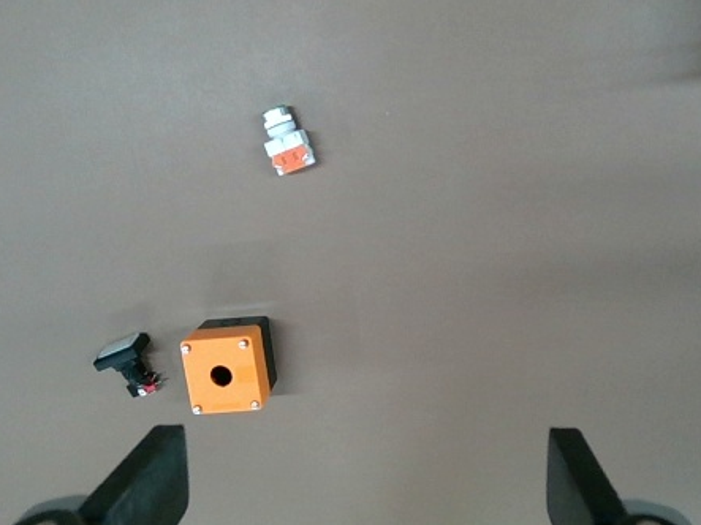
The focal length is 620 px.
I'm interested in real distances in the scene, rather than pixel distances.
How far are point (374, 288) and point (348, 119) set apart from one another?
0.175 m

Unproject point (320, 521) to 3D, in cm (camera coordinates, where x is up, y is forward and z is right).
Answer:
(-29.4, 71.7, -3.3)

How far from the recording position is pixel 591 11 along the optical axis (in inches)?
21.58

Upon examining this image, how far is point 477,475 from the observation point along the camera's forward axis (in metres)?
0.679

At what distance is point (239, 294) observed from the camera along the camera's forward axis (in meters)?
0.662

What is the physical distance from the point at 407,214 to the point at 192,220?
22.2cm

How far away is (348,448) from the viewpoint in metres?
0.690

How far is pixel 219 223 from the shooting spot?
64.5 centimetres

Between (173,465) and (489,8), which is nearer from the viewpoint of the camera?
(173,465)

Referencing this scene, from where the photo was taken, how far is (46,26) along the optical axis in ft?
2.027

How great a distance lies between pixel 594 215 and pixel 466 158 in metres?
0.141

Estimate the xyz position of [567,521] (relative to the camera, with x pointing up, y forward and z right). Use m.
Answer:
(-0.056, 0.132, 0.047)

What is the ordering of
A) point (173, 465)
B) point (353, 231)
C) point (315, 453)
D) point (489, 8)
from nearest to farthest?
point (173, 465) → point (489, 8) → point (353, 231) → point (315, 453)

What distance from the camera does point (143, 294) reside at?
67.6cm

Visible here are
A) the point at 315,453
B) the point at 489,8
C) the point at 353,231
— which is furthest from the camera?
the point at 315,453

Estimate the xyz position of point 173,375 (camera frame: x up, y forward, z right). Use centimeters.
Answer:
(-12.3, 69.5, -19.2)

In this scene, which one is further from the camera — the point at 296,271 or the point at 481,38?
the point at 296,271

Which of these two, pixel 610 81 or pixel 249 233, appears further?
pixel 249 233

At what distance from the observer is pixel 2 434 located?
739mm

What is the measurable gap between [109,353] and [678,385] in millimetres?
599

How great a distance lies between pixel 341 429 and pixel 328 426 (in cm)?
1.4

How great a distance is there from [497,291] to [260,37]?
0.347 meters

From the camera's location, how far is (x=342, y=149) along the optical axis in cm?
61.0
